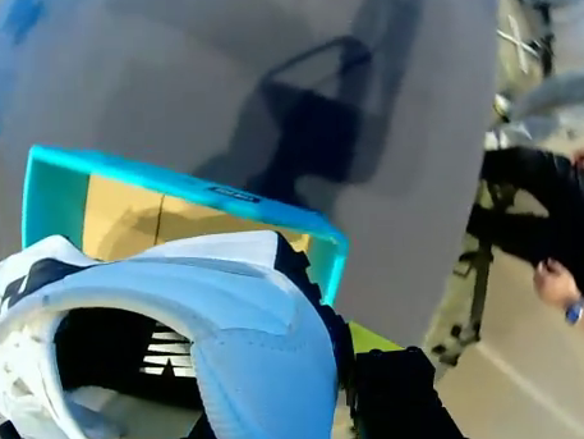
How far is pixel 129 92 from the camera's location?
32.1 cm

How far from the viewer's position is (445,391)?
110.4cm

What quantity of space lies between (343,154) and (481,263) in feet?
3.999

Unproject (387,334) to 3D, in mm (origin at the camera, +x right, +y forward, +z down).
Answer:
(150, 386, 186)

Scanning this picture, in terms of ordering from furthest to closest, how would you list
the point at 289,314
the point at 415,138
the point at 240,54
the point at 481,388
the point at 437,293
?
the point at 481,388, the point at 437,293, the point at 415,138, the point at 240,54, the point at 289,314

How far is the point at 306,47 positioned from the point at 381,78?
0.381ft

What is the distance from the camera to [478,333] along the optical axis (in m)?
1.140

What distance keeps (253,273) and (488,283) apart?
4.785 ft

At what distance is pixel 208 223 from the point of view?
1.146 feet

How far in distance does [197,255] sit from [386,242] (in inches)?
12.31

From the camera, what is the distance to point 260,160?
0.344m

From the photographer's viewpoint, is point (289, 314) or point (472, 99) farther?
point (472, 99)

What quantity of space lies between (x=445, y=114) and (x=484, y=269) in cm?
114.6

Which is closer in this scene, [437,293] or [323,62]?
[323,62]

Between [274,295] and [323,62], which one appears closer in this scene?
[274,295]

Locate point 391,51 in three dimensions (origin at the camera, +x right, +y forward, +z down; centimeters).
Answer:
(14.1, 32.7, -25.2)

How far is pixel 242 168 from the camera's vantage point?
13.57 inches

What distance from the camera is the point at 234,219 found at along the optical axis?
35.0 cm

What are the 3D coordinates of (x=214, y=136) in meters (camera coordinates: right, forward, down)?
(-0.105, 0.337, -0.109)

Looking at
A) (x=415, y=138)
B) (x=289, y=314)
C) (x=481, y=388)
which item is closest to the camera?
(x=289, y=314)

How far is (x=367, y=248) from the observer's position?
36.7 cm

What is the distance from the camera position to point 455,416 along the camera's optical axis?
36.43 inches

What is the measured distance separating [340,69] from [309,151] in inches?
5.01
